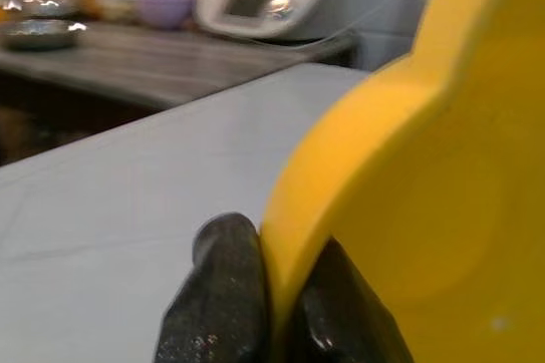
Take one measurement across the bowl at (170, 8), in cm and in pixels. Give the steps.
Actual span ≈ 11.9 cm
Edges: (137, 8), (191, 8)
Span in the image = 191 - 137 = 54 px
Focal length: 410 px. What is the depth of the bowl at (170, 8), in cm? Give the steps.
Depth = focal length * actual span / span in the image = 410 * 11.9 / 54 = 90.4 cm
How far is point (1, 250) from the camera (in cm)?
20.0
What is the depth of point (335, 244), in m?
0.073
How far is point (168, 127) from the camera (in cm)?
35.9
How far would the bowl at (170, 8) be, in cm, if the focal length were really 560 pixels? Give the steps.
Depth = focal length * actual span / span in the image = 560 * 11.9 / 54 = 123.4 cm
